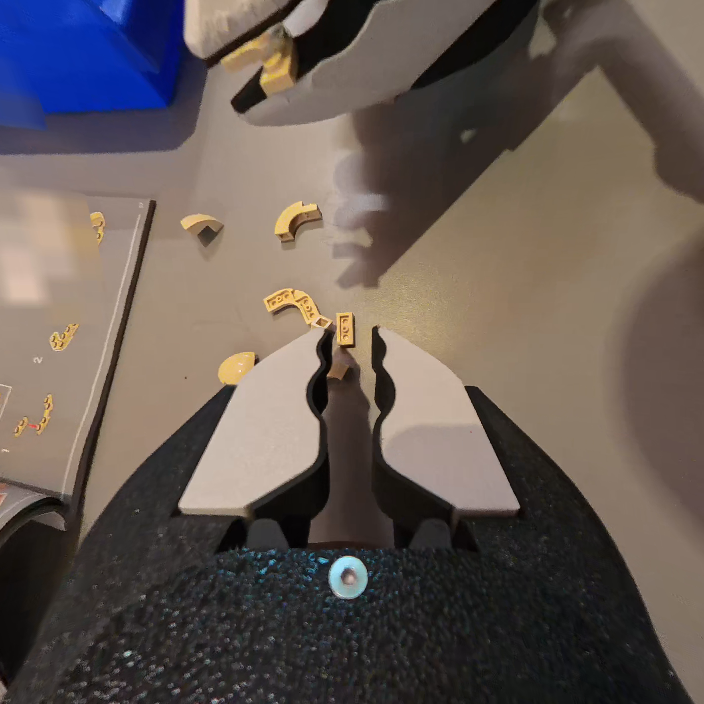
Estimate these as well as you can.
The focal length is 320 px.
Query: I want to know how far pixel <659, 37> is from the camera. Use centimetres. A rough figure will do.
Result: 15
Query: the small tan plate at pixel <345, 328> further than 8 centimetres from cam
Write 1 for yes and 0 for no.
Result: 1
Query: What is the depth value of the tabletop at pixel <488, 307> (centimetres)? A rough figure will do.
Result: 15
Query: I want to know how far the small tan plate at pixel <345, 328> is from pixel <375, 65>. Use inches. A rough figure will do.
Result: 4
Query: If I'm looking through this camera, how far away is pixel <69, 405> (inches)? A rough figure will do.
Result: 7
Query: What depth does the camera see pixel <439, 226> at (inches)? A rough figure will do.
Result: 6
